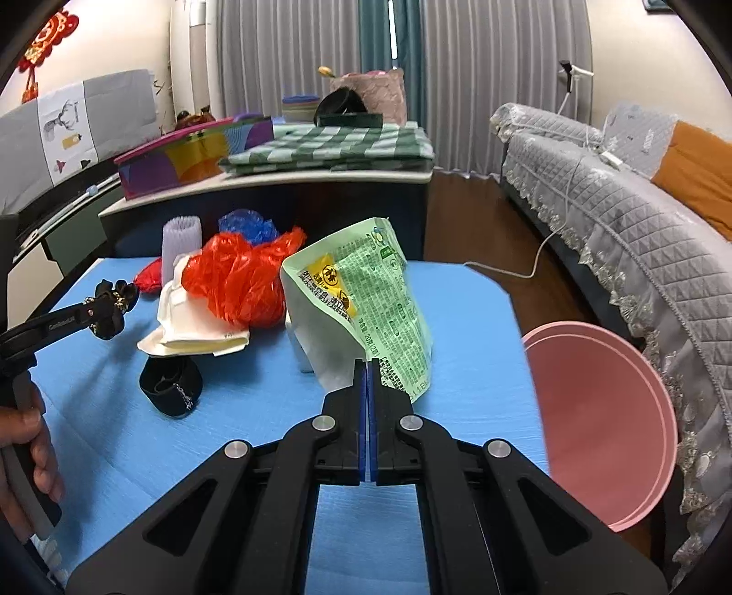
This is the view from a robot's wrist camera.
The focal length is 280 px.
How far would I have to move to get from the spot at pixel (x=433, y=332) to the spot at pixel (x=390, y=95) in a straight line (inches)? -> Straight line: 29.0 inches.
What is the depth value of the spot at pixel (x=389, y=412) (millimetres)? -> It's roughly 85 millimetres from the lens.
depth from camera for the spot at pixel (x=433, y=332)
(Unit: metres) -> Its depth is about 0.233 metres.
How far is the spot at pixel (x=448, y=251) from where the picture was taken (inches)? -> I'd estimate 37.6 inches.
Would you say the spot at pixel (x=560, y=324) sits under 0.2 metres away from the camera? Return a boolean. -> False
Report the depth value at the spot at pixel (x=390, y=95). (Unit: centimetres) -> The spot at pixel (x=390, y=95) sits about 64.4 centimetres away.
